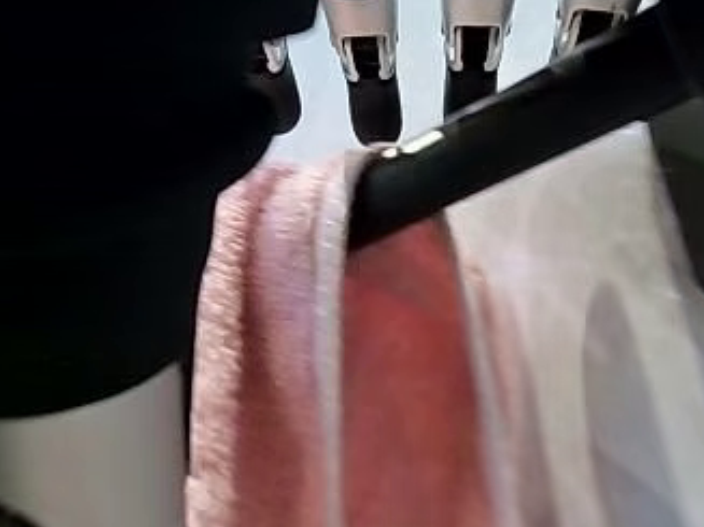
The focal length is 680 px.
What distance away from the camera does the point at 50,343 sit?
6.7 centimetres

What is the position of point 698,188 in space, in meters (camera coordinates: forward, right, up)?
(0.180, 0.095, 0.021)

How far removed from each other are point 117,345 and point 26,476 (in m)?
0.02

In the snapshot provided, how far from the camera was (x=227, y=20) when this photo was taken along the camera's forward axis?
0.204ft

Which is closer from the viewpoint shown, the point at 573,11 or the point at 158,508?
the point at 158,508

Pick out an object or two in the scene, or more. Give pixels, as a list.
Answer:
- rail (513, 123)

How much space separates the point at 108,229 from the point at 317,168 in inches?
3.32

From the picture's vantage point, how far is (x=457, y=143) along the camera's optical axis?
0.13 metres

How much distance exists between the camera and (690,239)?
180mm

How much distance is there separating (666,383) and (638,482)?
0.090ft

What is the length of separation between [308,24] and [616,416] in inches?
5.91

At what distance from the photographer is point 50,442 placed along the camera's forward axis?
73 millimetres

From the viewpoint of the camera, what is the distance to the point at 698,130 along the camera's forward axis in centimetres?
18.3

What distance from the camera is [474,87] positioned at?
0.18 metres

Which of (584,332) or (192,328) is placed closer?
(192,328)

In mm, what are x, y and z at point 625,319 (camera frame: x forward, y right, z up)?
(189, 79, -16)

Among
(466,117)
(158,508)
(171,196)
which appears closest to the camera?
(171,196)

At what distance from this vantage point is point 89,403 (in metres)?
0.07
